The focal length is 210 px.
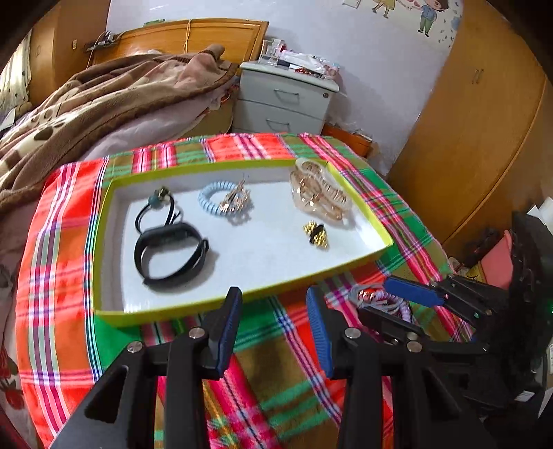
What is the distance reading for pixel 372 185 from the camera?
1.079 ft

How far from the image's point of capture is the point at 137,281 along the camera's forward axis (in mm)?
150

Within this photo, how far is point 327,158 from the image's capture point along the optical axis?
1.141 ft

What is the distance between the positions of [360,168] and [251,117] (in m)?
0.641

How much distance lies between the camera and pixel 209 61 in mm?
587

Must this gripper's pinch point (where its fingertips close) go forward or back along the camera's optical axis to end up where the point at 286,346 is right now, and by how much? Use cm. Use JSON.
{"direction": "forward", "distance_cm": 2.0}

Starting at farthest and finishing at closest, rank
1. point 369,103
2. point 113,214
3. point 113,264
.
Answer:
point 369,103
point 113,214
point 113,264

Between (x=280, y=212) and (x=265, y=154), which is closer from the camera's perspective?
(x=280, y=212)

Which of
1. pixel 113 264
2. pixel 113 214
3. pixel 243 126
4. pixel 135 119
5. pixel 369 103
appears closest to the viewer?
pixel 113 264

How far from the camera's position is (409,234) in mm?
277

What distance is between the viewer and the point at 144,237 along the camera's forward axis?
15.7cm

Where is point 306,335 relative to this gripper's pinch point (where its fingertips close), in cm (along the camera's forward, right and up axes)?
(2.9, 2.7, -4.5)

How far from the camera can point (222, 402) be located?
0.114 metres

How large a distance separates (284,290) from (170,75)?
3.281ft

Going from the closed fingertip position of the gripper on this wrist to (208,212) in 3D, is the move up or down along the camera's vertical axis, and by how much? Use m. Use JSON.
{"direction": "up", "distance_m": 0.061}

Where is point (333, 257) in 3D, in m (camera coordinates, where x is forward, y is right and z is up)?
(0.214, 0.062, -0.021)

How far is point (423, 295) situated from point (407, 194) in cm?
111.8

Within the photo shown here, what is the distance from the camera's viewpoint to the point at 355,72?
89.3 cm

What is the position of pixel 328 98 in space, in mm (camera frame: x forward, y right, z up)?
(693, 220, 553)

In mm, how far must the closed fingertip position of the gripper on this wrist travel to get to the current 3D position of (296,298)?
55

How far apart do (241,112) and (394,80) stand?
3.121 ft

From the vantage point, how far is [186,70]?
0.571 m

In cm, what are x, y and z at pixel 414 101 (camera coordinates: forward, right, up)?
(90.2, 88.4, 85.2)

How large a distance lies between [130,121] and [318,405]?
0.593 meters

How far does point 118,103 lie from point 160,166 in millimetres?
350

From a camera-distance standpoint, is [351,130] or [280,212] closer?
[280,212]

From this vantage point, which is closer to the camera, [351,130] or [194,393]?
[194,393]
